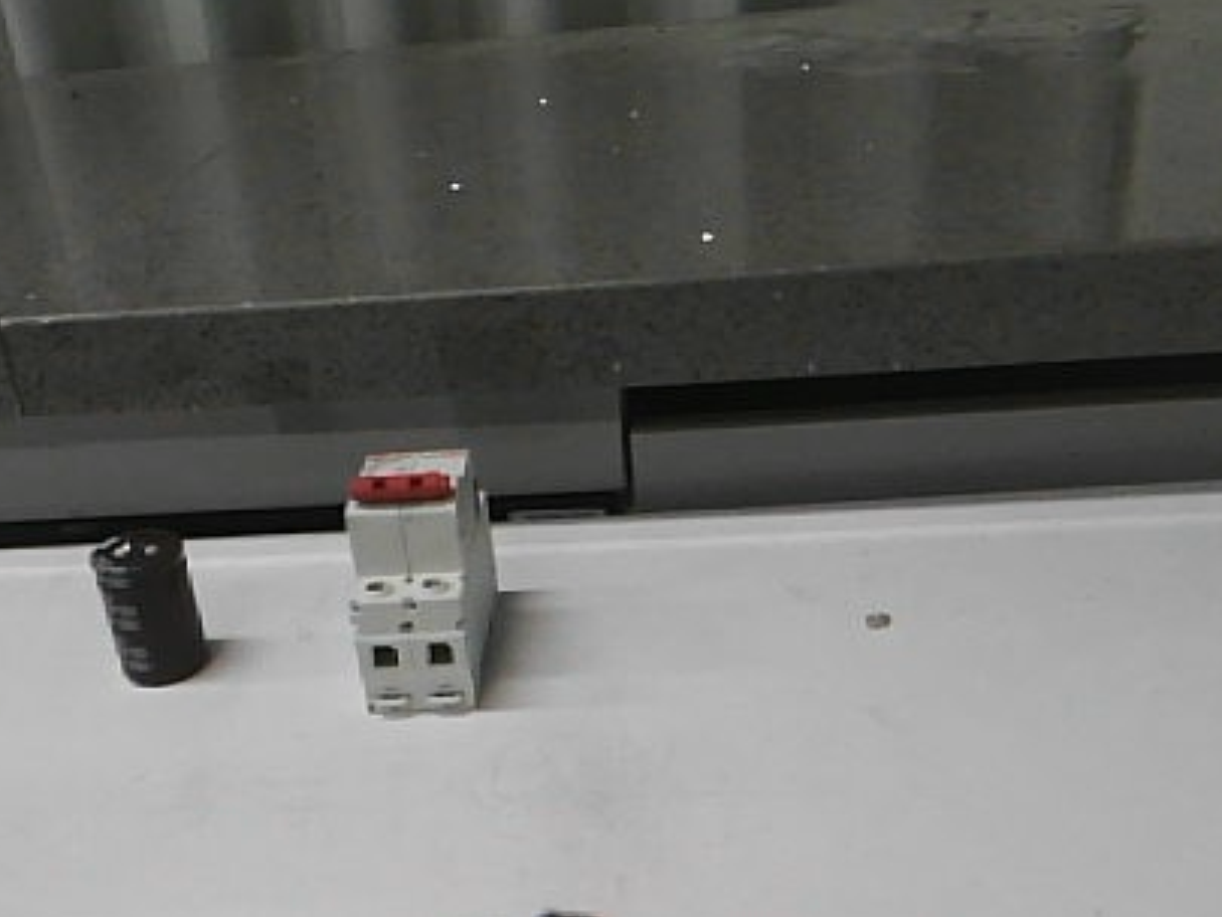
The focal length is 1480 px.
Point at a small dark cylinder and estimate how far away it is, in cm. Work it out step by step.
Location: (140, 565)
Opposite edges: (130, 531), (173, 679)
Size in pixels = sqrt((173 - 130)^2 + (679 - 531)^2) = 154 px
Physical size ≈ 5.1 cm
Depth = focal length * physical size / size in pixels = 1480 * 5.1 / 154 = 49.0 cm
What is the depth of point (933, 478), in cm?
56.5
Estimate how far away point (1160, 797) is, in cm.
40.3
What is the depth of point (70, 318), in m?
0.540
